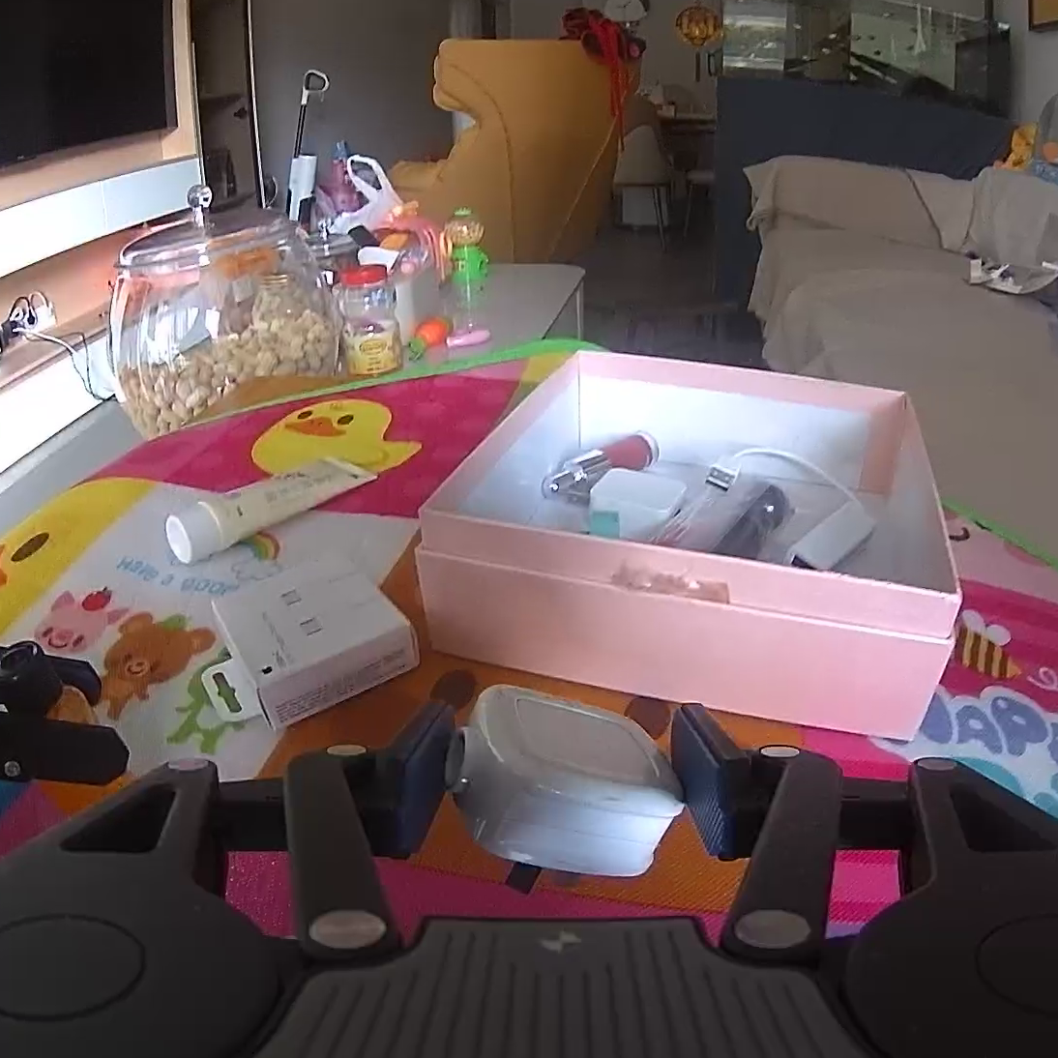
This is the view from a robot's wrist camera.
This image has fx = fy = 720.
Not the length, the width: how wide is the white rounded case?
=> ~3.9 centimeters
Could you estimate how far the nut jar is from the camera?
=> ~68.5 centimeters
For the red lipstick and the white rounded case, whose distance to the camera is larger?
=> the red lipstick
